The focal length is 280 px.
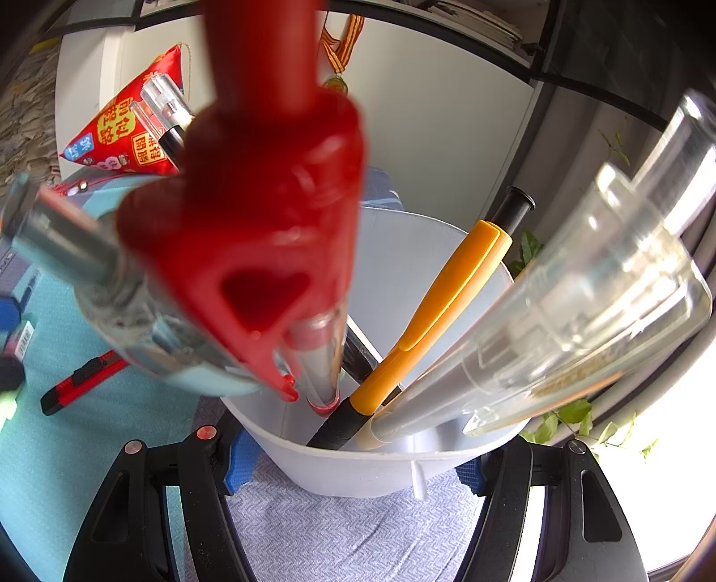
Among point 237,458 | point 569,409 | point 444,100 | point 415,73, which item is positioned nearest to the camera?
point 237,458

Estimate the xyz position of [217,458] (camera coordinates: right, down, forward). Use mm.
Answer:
(-41, 45, 65)

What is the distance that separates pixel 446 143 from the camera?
0.554m

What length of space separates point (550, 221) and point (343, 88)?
54.8 centimetres

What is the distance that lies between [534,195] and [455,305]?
0.733 metres

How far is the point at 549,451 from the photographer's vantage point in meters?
0.064

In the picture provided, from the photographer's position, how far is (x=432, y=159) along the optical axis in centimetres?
58.4

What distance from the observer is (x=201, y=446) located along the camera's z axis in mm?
65

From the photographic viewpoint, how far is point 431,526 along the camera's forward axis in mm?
94

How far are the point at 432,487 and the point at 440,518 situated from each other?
0.66 inches

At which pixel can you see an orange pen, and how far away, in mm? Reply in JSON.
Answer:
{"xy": [439, 305], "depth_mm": 63}

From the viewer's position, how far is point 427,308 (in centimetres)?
6.4

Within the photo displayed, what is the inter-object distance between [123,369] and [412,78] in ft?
2.188

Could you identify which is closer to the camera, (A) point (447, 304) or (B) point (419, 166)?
(A) point (447, 304)

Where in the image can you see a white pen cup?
(394, 466)

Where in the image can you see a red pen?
(269,202)

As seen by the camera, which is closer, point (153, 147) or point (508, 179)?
point (153, 147)

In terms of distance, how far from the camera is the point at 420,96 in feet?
1.533

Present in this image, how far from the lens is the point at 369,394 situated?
74 mm

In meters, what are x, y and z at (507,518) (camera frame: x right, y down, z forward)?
(0.034, 0.047, 0.041)
